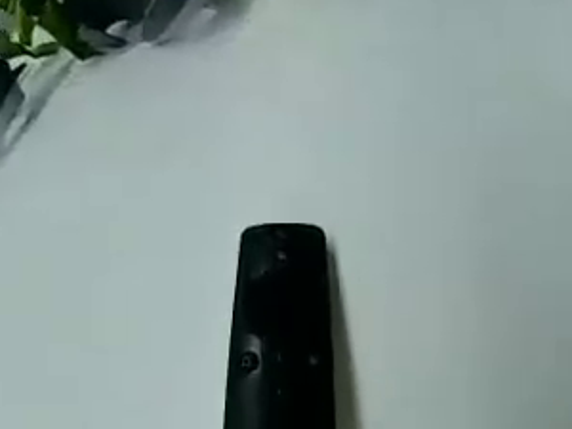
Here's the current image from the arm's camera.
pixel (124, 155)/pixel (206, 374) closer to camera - Pixel (206, 374).
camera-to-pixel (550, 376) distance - 13 centimeters.
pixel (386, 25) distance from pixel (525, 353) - 26 centimeters.
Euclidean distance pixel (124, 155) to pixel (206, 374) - 18 centimeters.
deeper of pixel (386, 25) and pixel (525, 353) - Pixel (386, 25).
